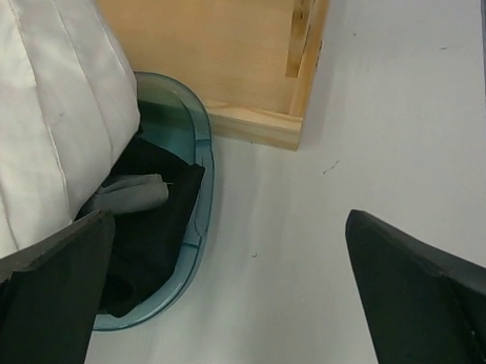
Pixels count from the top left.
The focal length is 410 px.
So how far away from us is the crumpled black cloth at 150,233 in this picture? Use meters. The range from the camera to the crumpled black cloth at 150,233 is 0.343 meters.
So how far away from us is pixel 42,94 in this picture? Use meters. The range from the camera to pixel 42,94 is 0.324 meters.
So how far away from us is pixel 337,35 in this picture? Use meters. The range from the camera to pixel 337,35 is 0.529 meters.
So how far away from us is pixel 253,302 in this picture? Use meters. The range from the camera to pixel 253,302 is 0.419 meters.
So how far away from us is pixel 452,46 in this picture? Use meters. The range from the camera to pixel 452,46 is 0.518 meters.
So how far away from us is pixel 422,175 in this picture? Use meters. The range from the camera to pixel 422,175 is 0.461 meters.
